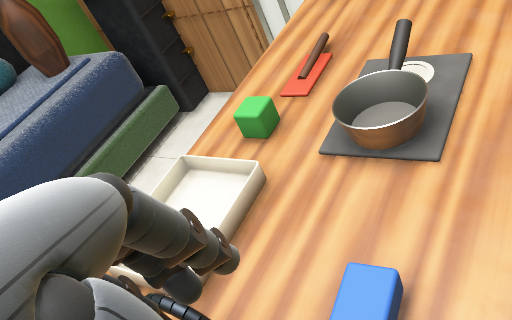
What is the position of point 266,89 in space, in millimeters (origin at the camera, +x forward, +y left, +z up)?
(798, -19, 127)

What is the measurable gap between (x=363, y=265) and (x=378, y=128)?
0.177m

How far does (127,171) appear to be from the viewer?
2.179 m

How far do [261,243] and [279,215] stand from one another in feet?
0.147

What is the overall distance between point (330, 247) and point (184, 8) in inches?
71.70

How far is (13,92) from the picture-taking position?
2.114m

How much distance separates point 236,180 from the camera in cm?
63.8

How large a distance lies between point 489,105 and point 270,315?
1.230ft

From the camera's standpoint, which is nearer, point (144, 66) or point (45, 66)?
point (45, 66)

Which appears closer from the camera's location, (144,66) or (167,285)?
(167,285)

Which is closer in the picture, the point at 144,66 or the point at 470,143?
the point at 470,143

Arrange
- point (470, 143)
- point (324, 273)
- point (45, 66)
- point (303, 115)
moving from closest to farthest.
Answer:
point (324, 273) → point (470, 143) → point (303, 115) → point (45, 66)

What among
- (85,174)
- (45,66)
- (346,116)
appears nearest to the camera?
(346,116)

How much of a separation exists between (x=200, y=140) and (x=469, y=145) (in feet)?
1.371

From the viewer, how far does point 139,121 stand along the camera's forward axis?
2090mm

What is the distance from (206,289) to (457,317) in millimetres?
268

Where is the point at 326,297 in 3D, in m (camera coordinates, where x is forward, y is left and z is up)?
(0.452, -0.072, -0.140)

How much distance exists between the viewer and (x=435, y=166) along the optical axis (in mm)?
522

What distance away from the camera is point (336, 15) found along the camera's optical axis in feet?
2.972

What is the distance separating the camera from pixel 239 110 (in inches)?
26.86

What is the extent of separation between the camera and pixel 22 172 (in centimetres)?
171.9

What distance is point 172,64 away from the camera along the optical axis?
7.203 ft

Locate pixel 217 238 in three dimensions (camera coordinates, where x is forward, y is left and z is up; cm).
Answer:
(19.2, 1.7, -3.4)
